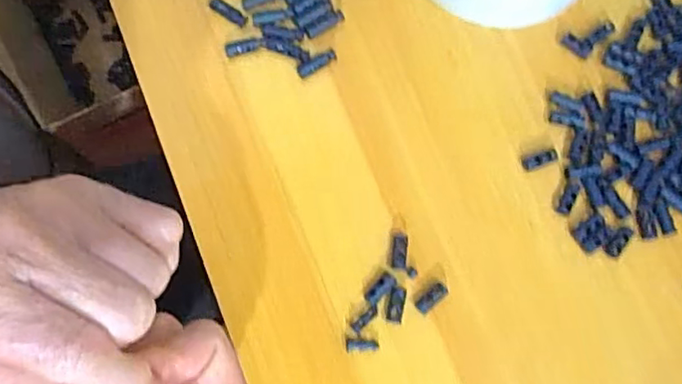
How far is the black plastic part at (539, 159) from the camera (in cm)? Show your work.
Endpoints: (521, 165), (557, 152)
True size ≈ 2.0 cm
Apparent size = sqrt((557 - 521)^2 + (165 - 152)^2) = 38 px
Focal length ≈ 590 px
Depth = focal length * true size / apparent size = 590 * 2.0 / 38 = 31.1 cm
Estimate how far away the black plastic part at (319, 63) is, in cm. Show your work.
Endpoints: (298, 74), (334, 51)
True size ≈ 2.4 cm
Apparent size = sqrt((334 - 298)^2 + (74 - 51)^2) = 43 px
Depth = focal length * true size / apparent size = 590 * 2.4 / 43 = 32.9 cm
